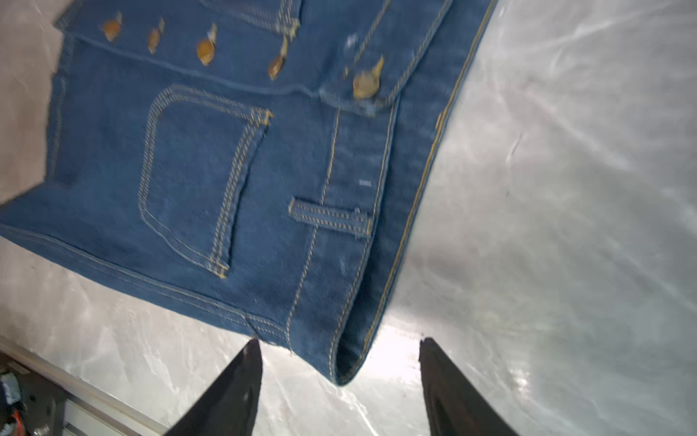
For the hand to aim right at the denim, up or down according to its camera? up
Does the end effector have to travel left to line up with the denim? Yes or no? yes
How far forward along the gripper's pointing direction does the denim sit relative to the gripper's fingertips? 0.112 m
